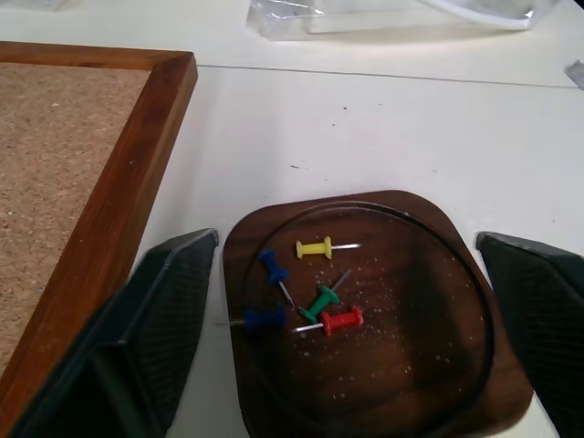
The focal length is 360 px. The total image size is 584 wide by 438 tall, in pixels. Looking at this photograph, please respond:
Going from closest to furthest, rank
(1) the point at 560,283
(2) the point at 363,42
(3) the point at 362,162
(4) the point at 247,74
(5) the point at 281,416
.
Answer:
1. (1) the point at 560,283
2. (5) the point at 281,416
3. (3) the point at 362,162
4. (4) the point at 247,74
5. (2) the point at 363,42

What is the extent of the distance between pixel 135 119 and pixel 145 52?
0.203 feet

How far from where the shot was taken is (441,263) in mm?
136

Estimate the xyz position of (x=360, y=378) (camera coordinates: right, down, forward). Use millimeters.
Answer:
(22, 49, 110)

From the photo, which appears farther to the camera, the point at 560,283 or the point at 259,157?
the point at 259,157

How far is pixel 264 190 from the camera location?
16.6 centimetres

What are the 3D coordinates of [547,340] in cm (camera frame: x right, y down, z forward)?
(5.1, 2.4, 7.0)

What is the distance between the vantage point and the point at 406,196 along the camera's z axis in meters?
0.156

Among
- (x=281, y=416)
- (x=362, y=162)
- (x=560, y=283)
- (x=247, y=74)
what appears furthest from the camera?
(x=247, y=74)

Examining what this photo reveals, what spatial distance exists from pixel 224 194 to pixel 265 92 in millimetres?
82

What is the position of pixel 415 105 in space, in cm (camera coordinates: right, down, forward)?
(7.7, -6.8, 21.7)

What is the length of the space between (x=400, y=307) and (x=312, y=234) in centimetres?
4.2

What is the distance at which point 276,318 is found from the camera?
0.390 ft

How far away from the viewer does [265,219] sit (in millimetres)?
144

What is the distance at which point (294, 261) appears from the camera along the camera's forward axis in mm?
135

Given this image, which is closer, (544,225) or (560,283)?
(560,283)

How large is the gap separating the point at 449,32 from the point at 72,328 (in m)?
0.300

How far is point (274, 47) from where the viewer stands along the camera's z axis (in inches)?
9.65

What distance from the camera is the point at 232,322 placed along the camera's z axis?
116 millimetres

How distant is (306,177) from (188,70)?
3.80 inches

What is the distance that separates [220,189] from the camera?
0.532 ft

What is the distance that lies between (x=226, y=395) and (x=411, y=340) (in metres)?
0.061

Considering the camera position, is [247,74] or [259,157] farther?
[247,74]
